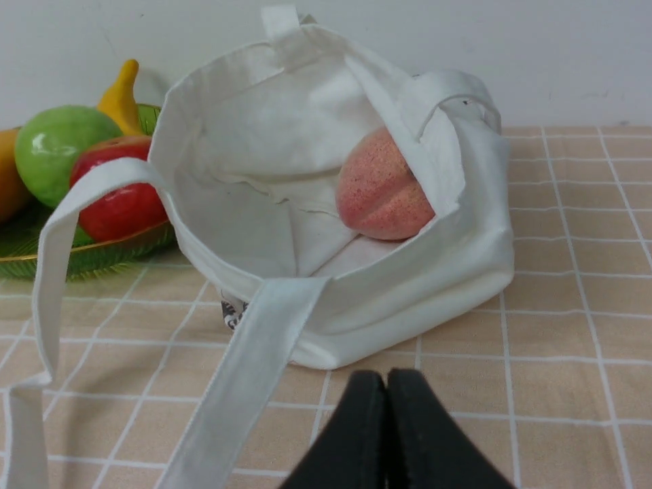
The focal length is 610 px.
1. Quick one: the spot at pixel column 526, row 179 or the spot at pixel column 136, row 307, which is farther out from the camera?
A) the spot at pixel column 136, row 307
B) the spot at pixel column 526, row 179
B) the spot at pixel column 526, row 179
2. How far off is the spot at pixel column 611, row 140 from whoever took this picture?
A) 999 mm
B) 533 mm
B) 533 mm
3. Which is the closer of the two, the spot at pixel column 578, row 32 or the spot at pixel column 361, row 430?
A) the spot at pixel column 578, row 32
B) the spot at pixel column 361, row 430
B) the spot at pixel column 361, row 430
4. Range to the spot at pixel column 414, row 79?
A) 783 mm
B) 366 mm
B) 366 mm
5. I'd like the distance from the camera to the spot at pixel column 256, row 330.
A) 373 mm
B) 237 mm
B) 237 mm
